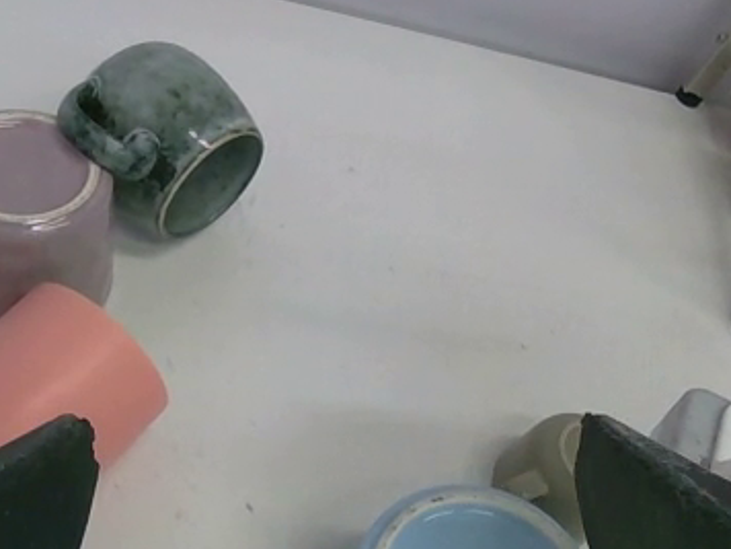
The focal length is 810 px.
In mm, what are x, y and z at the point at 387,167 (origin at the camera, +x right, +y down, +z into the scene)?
(15, -74, 573)

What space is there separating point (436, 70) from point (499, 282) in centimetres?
20.9

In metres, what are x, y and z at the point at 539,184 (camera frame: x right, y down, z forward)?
(0.129, -0.067, 0.611)

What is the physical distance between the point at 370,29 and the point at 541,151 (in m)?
0.17

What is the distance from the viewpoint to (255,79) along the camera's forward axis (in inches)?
23.23

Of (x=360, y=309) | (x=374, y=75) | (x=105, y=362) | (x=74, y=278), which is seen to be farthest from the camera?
(x=374, y=75)

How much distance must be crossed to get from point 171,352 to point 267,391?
57 millimetres

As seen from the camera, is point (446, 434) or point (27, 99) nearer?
point (446, 434)

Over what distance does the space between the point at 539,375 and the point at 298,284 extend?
0.16 m

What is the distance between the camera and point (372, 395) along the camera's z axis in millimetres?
455

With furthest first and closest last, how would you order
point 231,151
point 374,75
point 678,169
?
point 678,169, point 374,75, point 231,151

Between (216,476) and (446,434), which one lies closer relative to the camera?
(216,476)

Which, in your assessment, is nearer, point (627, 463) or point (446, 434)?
point (627, 463)

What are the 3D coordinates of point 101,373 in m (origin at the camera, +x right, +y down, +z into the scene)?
(-0.111, 0.041, 0.332)

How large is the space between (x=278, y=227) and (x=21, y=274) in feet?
0.58

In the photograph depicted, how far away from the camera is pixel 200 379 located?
0.43m

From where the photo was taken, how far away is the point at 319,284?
49.2 centimetres

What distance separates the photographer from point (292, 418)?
0.43m

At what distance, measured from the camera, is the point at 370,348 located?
0.47 meters

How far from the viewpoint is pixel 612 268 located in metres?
0.58

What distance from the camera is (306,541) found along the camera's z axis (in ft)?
1.29

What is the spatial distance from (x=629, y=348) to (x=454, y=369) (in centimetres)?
13.3

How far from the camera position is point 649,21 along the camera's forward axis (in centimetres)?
71.5
